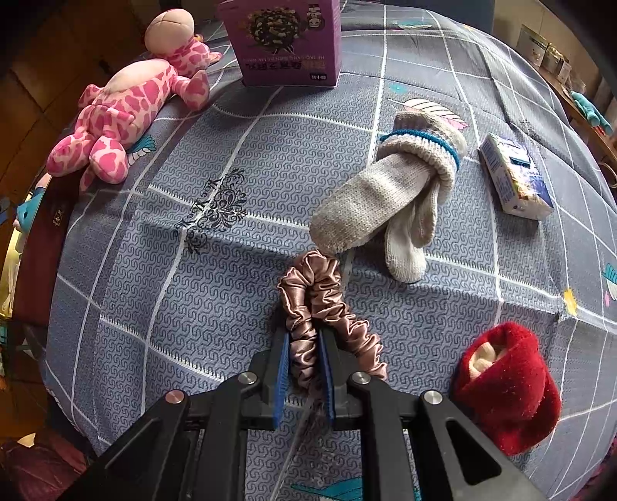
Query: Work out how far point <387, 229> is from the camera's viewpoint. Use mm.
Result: Roughly 125 millimetres
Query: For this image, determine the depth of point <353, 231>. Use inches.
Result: Roughly 4.4 inches
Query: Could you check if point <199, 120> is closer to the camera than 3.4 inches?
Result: No
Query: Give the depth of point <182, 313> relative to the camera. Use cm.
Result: Roughly 12.8 centimetres
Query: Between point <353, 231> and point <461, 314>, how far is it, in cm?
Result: Roughly 8.2 centimetres
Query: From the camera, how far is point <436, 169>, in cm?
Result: Roughly 11.0 centimetres
